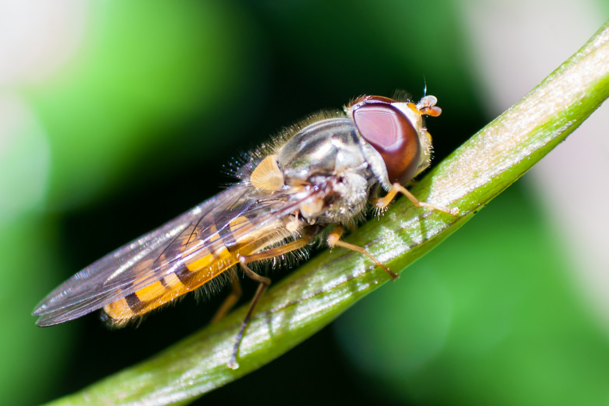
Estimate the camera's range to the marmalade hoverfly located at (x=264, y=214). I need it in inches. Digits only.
0.8
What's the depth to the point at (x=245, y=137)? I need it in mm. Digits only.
27
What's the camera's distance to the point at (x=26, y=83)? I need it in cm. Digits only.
2.2
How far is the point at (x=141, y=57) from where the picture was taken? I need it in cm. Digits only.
2.3
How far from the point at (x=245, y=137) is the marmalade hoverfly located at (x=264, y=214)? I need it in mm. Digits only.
7
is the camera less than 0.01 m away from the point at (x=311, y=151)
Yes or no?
No.
